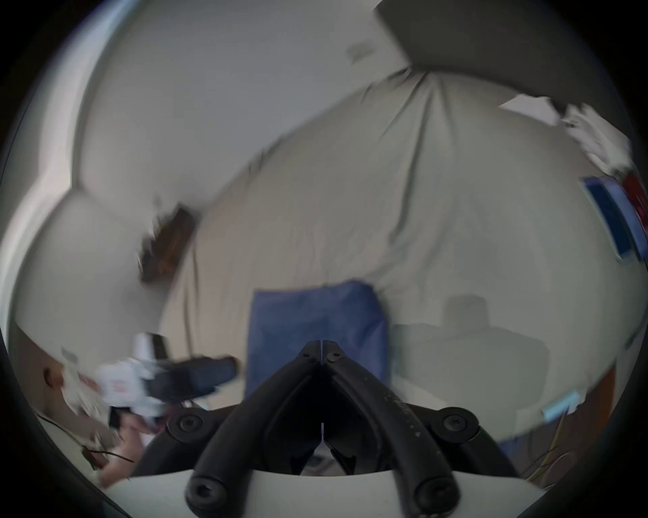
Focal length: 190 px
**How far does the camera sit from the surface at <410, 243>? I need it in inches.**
I'd say 10.0 in.

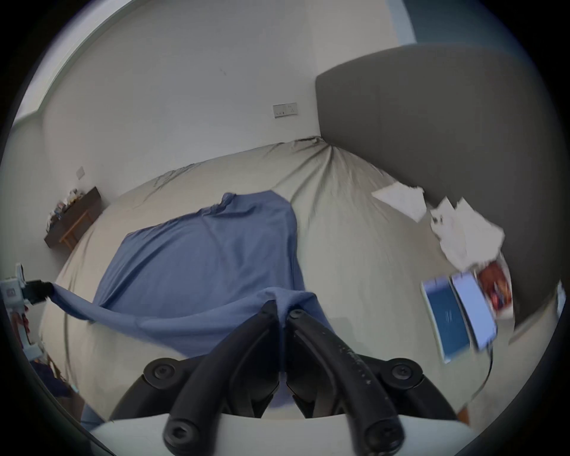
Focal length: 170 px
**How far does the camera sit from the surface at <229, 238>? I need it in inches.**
I'd say 15.8 in.

